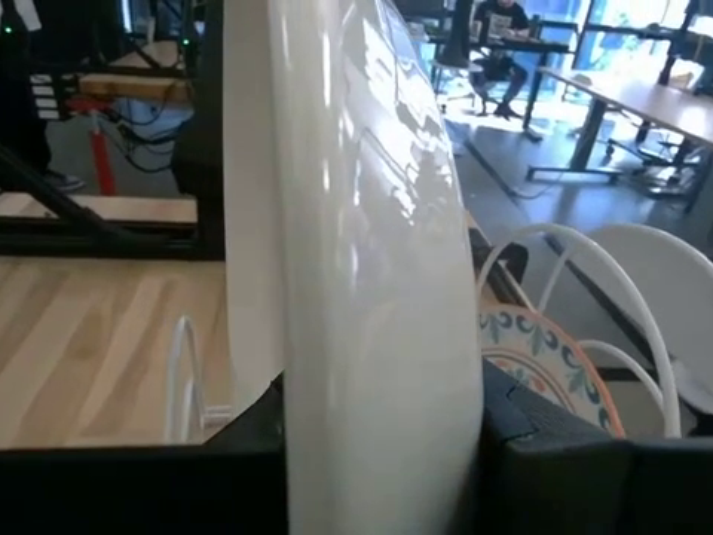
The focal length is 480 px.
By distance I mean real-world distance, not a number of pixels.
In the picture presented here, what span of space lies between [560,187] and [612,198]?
12.98 inches

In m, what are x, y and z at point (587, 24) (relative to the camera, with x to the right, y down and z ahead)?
(1.725, -1.814, 3.589)

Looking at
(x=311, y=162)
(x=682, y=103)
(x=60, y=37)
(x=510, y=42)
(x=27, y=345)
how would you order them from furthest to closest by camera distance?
(x=510, y=42), (x=682, y=103), (x=60, y=37), (x=27, y=345), (x=311, y=162)

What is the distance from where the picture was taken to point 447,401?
0.065m

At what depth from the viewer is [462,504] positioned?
65mm

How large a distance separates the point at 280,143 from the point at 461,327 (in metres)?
0.036

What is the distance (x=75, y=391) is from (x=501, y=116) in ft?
13.343

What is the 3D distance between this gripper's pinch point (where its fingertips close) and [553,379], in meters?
0.184

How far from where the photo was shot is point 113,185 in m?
1.914

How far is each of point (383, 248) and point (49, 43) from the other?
2159 millimetres

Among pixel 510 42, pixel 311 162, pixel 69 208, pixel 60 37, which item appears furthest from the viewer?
pixel 510 42

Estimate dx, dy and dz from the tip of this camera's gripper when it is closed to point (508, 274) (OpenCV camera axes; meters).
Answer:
(0.197, -0.009, 0.547)

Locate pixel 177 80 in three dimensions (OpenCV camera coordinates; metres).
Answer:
(-0.672, -0.700, 1.786)

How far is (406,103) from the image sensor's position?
7.7 centimetres

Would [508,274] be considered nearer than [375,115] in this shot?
No

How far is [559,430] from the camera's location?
0.205ft

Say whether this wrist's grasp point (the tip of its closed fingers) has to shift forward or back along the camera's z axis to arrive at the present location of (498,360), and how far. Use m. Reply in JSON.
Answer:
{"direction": "forward", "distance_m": 0.187}

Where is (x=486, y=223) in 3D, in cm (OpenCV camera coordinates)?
(72.8, -24.7, 271.9)

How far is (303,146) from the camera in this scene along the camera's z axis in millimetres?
64

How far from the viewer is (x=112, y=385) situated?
441 mm

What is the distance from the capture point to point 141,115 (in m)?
2.048

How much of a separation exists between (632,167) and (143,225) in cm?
383.9

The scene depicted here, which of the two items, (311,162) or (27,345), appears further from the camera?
(27,345)

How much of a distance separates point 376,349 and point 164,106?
1.944 metres

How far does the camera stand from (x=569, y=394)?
250mm

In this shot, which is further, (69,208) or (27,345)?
(69,208)

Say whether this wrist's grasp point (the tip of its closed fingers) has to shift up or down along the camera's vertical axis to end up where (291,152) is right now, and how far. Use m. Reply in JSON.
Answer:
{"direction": "up", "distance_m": 0.033}
